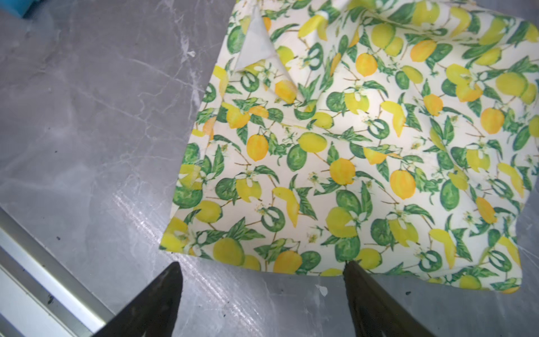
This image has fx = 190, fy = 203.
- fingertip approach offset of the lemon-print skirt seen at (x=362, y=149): 9.9 cm.
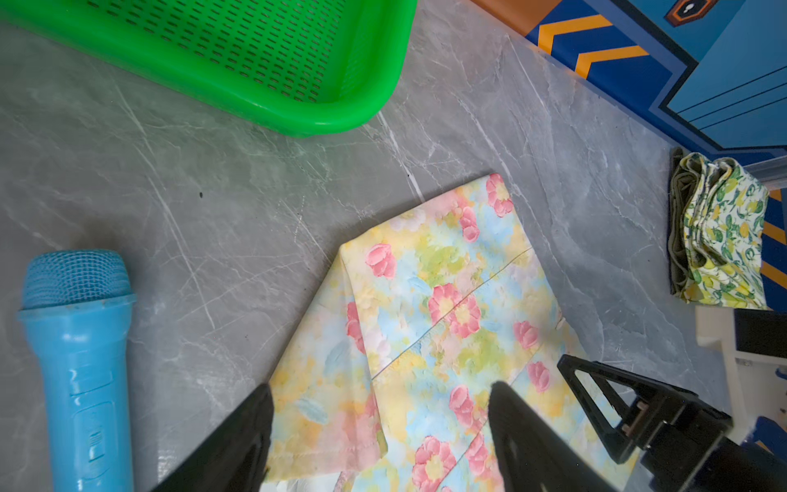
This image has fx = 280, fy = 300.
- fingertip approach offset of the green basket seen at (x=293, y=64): 23.5 cm.
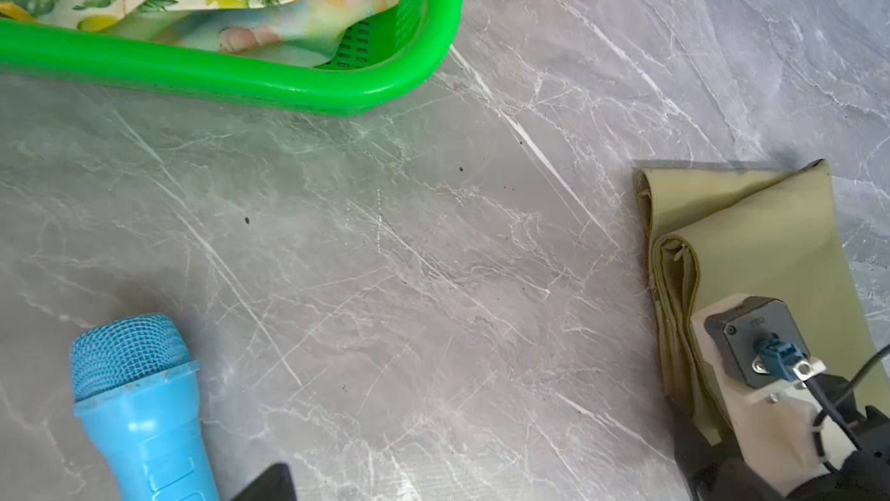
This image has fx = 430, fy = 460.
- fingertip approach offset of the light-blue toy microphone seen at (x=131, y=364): 9.2 cm.
